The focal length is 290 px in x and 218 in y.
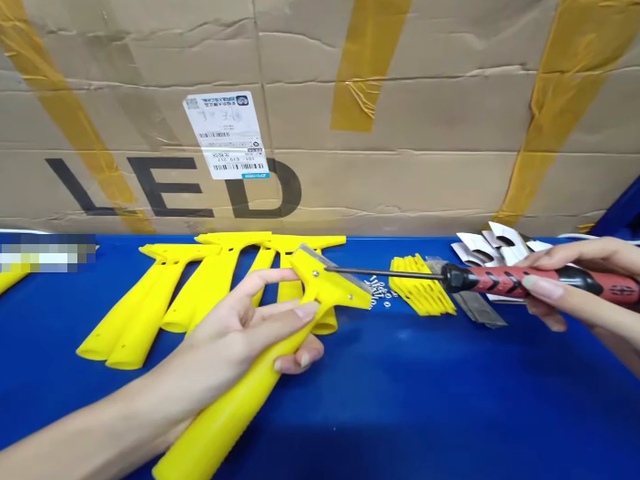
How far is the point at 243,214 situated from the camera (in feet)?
1.321

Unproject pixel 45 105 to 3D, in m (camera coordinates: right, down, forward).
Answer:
(-0.302, -0.195, 0.273)

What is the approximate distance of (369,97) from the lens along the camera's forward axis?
26.7 cm

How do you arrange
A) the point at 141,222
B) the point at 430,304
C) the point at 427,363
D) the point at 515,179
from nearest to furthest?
1. the point at 427,363
2. the point at 430,304
3. the point at 515,179
4. the point at 141,222

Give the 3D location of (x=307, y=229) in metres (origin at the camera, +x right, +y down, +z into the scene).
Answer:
(-0.019, -0.022, 0.427)

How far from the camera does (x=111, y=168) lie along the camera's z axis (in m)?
0.346

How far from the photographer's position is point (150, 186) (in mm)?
371

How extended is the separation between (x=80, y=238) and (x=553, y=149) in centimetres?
67.3

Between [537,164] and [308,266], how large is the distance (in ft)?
1.056

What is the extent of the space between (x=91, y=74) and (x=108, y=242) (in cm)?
30.3

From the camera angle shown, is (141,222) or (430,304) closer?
(430,304)

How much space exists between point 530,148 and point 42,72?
1.739 ft

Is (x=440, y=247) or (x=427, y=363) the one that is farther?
(x=440, y=247)

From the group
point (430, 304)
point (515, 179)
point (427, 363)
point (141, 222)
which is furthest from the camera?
point (141, 222)

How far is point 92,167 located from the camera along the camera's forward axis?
34.7 cm

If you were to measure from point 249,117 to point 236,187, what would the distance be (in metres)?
0.120

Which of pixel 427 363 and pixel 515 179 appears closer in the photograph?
pixel 427 363

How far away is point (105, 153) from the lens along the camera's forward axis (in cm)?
33.1

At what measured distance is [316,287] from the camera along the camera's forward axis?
24.2 centimetres

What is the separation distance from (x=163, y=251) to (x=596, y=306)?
407 millimetres

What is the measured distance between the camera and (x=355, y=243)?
0.410 metres

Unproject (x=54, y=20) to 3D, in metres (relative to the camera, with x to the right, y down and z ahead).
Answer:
(-0.235, -0.257, 0.208)

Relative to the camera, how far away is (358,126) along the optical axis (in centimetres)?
29.3
